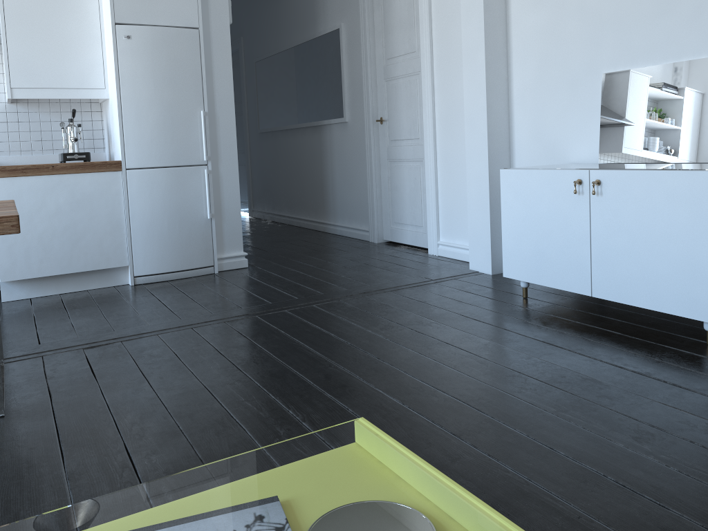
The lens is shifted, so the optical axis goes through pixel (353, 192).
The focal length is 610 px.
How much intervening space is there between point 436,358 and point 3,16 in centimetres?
363

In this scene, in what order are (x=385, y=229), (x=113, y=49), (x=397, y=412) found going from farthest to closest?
(x=385, y=229)
(x=113, y=49)
(x=397, y=412)

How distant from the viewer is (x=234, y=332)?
302 centimetres

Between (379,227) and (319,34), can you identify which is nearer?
(379,227)

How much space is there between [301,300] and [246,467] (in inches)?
194

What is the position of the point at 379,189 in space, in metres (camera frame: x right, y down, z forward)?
(0.24, -0.04, 5.64)

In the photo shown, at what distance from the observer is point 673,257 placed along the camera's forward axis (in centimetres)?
256

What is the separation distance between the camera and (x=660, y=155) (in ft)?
10.2

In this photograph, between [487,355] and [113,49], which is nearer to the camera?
[487,355]

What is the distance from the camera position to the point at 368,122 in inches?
220

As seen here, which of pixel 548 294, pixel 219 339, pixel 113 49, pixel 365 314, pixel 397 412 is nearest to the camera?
pixel 397 412

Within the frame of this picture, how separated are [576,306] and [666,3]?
5.29ft

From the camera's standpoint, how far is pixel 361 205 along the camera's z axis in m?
5.87

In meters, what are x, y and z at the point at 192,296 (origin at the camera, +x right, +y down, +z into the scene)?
(-1.02, 0.66, 3.83)

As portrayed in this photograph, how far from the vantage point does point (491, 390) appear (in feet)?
7.14

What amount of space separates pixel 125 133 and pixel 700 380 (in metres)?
3.63

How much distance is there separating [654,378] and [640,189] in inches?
33.0

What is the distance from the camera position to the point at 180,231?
4394 millimetres

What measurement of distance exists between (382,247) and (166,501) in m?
4.55

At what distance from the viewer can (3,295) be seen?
3.94 meters

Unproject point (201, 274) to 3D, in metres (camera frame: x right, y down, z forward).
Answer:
(-1.13, 0.61, 4.50)

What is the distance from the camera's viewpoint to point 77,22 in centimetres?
432

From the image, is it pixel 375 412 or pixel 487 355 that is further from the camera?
pixel 487 355
